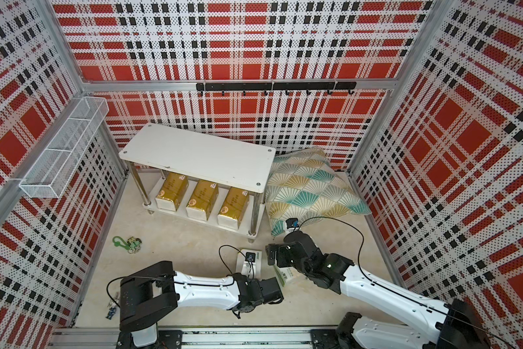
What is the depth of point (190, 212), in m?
0.946
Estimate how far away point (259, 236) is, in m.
0.956
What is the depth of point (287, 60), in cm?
86.5
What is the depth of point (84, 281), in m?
0.929
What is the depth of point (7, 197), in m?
0.588
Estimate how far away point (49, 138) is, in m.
0.734
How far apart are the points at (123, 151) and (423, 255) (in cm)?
109.0
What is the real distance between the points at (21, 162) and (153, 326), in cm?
57.9
